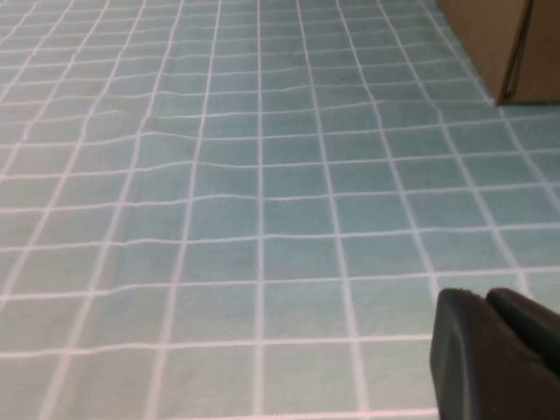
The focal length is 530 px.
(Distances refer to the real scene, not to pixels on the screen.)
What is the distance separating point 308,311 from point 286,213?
80 mm

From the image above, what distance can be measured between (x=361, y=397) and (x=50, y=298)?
0.572 ft

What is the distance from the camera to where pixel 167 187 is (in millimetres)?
367

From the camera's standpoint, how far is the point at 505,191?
1.154 ft

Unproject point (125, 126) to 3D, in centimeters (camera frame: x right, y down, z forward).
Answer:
(-12.0, -7.4, 43.1)

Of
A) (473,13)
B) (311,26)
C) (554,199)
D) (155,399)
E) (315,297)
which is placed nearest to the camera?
(155,399)

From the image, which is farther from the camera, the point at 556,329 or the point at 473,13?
the point at 473,13

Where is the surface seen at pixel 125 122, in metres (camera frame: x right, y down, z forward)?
(-0.122, -0.078, 0.437)

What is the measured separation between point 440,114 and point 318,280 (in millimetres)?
207

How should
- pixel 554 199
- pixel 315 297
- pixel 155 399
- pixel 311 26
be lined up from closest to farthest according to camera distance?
pixel 155 399, pixel 315 297, pixel 554 199, pixel 311 26

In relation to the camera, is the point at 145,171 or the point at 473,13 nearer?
the point at 145,171

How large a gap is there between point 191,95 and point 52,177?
0.475 ft

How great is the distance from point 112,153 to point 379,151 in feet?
0.655

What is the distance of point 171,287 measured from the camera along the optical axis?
0.297m

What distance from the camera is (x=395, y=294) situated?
0.288 m

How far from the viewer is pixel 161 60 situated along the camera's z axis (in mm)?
525

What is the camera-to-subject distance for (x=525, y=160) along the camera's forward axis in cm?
37.6

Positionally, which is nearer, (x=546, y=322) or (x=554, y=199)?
(x=546, y=322)

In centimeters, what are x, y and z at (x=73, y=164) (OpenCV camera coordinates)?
(-14.7, -3.8, 39.2)

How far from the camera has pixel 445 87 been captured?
461mm

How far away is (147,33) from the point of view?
0.578 m

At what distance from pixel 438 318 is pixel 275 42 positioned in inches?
18.92

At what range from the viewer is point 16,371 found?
25.9 cm
